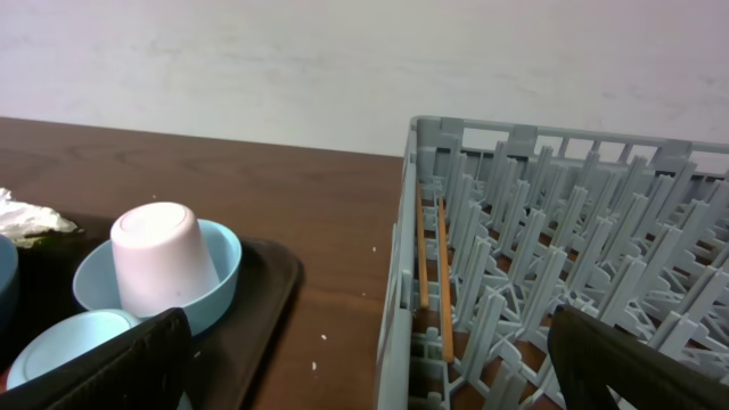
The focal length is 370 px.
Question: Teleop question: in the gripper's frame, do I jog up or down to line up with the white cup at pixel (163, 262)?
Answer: down

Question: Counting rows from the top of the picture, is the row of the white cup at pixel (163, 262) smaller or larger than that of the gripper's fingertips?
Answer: Smaller

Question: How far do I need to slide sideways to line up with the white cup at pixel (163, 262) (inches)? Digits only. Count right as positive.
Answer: -5.3

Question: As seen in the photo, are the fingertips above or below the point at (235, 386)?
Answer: Above

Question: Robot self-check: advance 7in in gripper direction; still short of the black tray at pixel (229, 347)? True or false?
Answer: False

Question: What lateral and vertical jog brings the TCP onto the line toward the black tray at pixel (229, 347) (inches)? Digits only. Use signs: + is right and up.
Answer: -4.0, -5.7

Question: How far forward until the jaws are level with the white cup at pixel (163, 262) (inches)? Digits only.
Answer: 5.5

